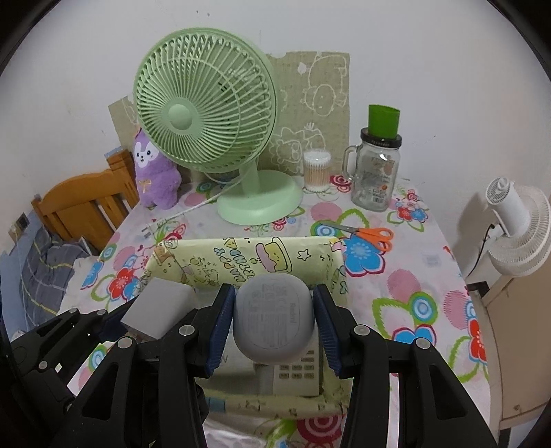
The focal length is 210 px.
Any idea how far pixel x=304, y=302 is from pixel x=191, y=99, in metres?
About 0.228 metres.

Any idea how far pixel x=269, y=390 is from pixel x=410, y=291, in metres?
About 0.219 metres.

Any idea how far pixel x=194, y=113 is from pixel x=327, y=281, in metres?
About 0.232 metres.

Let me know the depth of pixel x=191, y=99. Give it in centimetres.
Estimated at 18.5 centimetres.

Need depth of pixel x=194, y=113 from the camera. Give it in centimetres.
Depth: 19.9 centimetres.

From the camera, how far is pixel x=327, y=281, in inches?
Its depth is about 7.8 inches.

